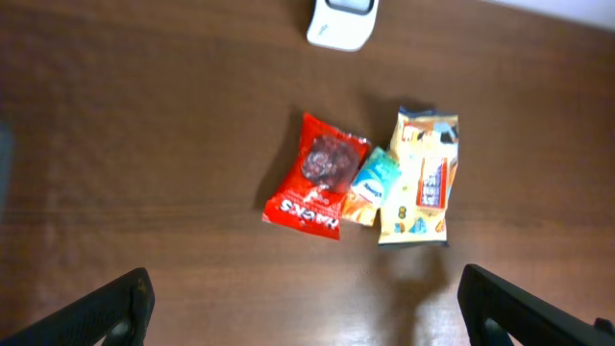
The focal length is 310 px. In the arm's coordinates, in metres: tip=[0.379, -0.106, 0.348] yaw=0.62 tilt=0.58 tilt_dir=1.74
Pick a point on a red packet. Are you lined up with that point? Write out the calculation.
Red packet: at (304, 206)
Going straight down, the gripper lands at: (237, 212)
Error right in the picture ≈ 0.090 m
Error up in the picture ≈ 0.009 m
Picture right, in the arm's axes = (cos(yaw), sin(yaw)) = (cos(0.62), sin(0.62)) = (0.814, 0.581)
Picture up, in the arm's axes = (-sin(yaw), cos(yaw)) = (-0.581, 0.814)
Move = error right × picture right + error up × picture up = 0.090 × (0.814, 0.581) + 0.009 × (-0.581, 0.814) = (0.068, 0.060) m
Goal = tip + move = (0.379, -0.106) + (0.068, 0.060) = (0.447, -0.046) m
Distance to move = √(0.068² + 0.060²) = 0.091 m
Lined up (within 0.02 m)? 0.091 ≥ 0.02, so no
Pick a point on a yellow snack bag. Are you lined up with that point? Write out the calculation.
Yellow snack bag: at (424, 148)
Going straight down, the gripper lands at: (237, 212)
Error right in the picture ≈ 0.273 m
Error up in the picture ≈ 0.097 m
Picture right, in the arm's axes = (cos(yaw), sin(yaw)) = (cos(0.62), sin(0.62)) = (0.814, 0.581)
Picture up, in the arm's axes = (-sin(yaw), cos(yaw)) = (-0.581, 0.814)
Move = error right × picture right + error up × picture up = 0.273 × (0.814, 0.581) + 0.097 × (-0.581, 0.814) = (0.166, 0.238) m
Goal = tip + move = (0.379, -0.106) + (0.166, 0.238) = (0.545, 0.132) m
Distance to move = √(0.166² + 0.238²) = 0.290 m
Lined up (within 0.02 m)? 0.290 ≥ 0.02, so no
